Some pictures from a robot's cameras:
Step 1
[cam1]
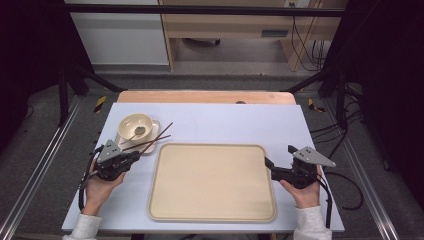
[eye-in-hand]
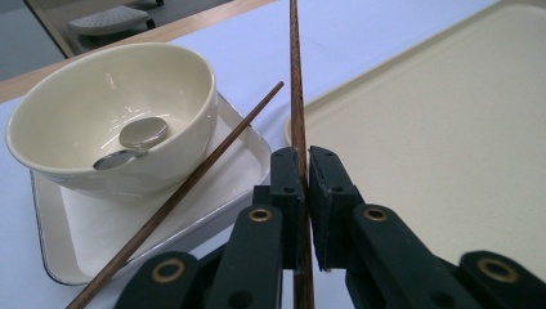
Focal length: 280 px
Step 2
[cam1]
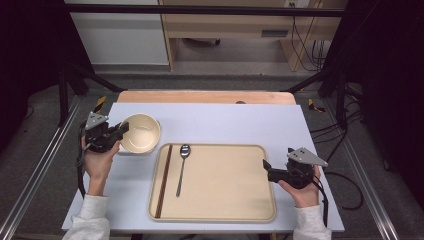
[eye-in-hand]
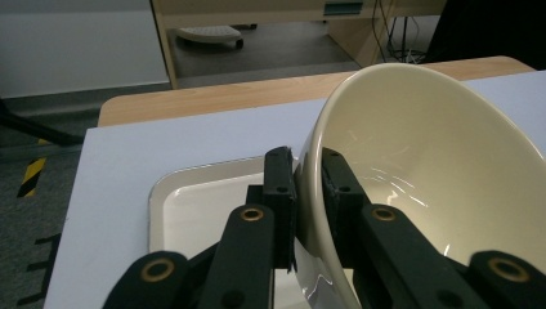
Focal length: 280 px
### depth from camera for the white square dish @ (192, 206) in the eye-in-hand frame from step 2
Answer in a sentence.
From the lens, the white square dish @ (192, 206) in the eye-in-hand frame from step 2 is about 10.2 in away.

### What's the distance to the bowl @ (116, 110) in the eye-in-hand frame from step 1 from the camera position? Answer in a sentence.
The estimated depth of the bowl @ (116, 110) in the eye-in-hand frame from step 1 from the camera is 8.7 in.

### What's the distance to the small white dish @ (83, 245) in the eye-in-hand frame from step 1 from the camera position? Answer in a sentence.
The small white dish @ (83, 245) in the eye-in-hand frame from step 1 has a depth from the camera of 7.1 in.

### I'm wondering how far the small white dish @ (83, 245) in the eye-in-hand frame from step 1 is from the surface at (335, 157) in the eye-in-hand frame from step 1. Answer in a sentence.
Measured in 3D, the distance from the surface at (335, 157) in the eye-in-hand frame from step 1 to the small white dish @ (83, 245) in the eye-in-hand frame from step 1 is 6.9 in.

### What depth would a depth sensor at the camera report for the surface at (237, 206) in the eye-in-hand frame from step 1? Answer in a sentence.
The camera's distance to the surface at (237, 206) in the eye-in-hand frame from step 1 comes out to 7.6 in.

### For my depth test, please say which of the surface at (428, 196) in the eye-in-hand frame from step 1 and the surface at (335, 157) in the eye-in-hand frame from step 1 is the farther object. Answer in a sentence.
Of the surface at (428, 196) in the eye-in-hand frame from step 1 and the surface at (335, 157) in the eye-in-hand frame from step 1, the more distant from the viewpoint is the surface at (428, 196) in the eye-in-hand frame from step 1.

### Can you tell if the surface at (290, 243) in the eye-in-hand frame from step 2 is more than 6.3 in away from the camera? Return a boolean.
false

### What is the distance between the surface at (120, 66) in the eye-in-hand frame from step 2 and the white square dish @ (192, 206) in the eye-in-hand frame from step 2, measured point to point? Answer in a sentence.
The distance separating the surface at (120, 66) in the eye-in-hand frame from step 2 and the white square dish @ (192, 206) in the eye-in-hand frame from step 2 is roughly 48.5 in.

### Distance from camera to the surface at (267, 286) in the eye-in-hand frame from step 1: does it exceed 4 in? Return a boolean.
false

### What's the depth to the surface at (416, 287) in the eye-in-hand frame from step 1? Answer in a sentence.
Measured from the camera, the surface at (416, 287) in the eye-in-hand frame from step 1 is 1.9 in away.

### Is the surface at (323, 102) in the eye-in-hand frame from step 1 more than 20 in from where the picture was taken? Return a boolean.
false

